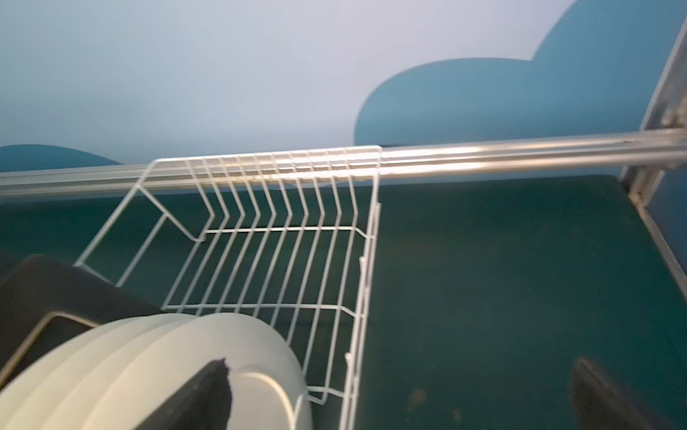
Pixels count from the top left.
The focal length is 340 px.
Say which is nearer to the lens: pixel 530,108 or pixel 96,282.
Pixel 96,282
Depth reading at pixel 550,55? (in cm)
37.1 cm
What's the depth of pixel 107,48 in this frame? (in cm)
48.3 cm
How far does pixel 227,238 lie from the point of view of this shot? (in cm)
55.0 cm
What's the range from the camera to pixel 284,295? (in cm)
46.7 cm
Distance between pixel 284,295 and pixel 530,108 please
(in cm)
39.9 cm
